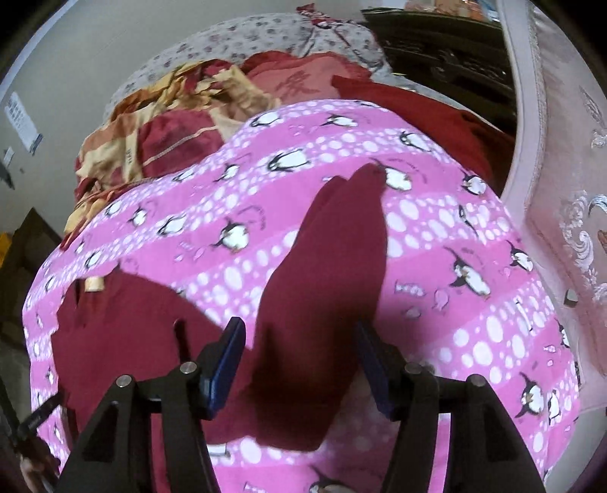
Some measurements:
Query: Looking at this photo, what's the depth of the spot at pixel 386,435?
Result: 128 millimetres.
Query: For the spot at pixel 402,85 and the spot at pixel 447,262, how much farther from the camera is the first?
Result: 385 millimetres.
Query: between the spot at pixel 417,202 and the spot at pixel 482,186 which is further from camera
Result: The spot at pixel 482,186.
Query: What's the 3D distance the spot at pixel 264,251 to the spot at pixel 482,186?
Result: 334 millimetres.
